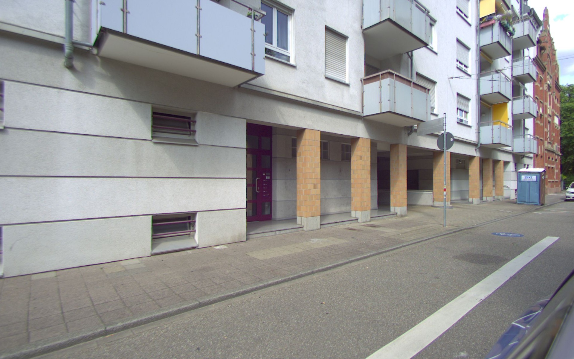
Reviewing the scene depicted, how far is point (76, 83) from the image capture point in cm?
494

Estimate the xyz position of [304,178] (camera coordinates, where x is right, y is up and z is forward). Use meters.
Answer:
(0.62, -0.07, 8.43)

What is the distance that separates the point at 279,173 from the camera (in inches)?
372

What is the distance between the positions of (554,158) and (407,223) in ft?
112

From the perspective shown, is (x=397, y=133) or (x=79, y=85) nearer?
(x=79, y=85)

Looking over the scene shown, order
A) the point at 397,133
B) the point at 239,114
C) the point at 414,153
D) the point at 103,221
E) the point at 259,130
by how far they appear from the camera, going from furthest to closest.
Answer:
the point at 414,153
the point at 397,133
the point at 259,130
the point at 239,114
the point at 103,221

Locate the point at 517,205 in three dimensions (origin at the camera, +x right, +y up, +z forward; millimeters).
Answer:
(13463, -1616, 17044)

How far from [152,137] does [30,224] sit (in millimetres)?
2315

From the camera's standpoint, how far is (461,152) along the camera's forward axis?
52.9 ft

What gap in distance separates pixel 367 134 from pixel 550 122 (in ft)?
110

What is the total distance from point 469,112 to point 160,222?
1767cm

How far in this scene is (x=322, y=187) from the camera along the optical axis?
35.2 feet

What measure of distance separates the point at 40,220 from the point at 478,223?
1222cm

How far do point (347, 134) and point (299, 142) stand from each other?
2.04 metres

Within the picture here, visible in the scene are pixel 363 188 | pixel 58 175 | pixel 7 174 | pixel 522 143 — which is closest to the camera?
pixel 7 174

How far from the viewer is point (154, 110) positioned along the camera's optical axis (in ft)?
19.4

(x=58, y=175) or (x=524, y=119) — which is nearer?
(x=58, y=175)

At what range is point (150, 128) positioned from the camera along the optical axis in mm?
5789

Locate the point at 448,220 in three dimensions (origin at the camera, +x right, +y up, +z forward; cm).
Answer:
(601, -157, 1077)

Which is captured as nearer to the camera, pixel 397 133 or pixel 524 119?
pixel 397 133

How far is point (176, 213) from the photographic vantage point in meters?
5.99

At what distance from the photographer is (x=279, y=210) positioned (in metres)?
9.42

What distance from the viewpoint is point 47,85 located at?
469 centimetres
